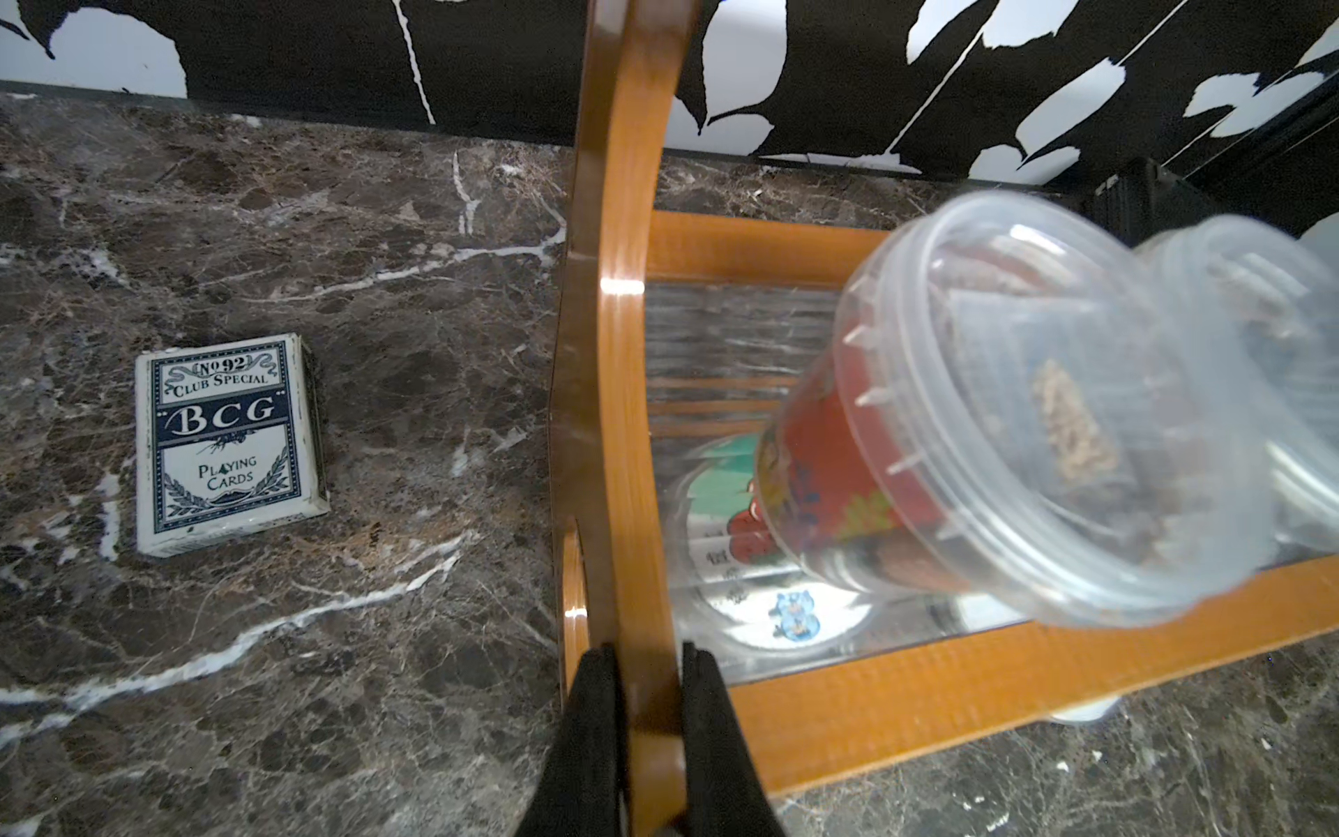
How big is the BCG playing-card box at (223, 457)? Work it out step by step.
Real span ≈ 9.1 cm
Edge pixels: (207, 346), (234, 534)
Span in pixels = sqrt((234 - 207)^2 + (534 - 346)^2) = 190 px
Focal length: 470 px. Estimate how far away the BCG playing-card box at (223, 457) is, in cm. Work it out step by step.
Depth = focal length * real span / span in pixels = 470 * 9.1 / 190 = 22.5 cm
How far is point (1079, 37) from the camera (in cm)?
40.6
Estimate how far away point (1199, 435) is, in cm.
7.4
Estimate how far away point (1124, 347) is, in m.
0.079
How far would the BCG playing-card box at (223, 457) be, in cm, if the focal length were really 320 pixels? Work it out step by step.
Depth = focal length * real span / span in pixels = 320 * 9.1 / 190 = 15.3 cm
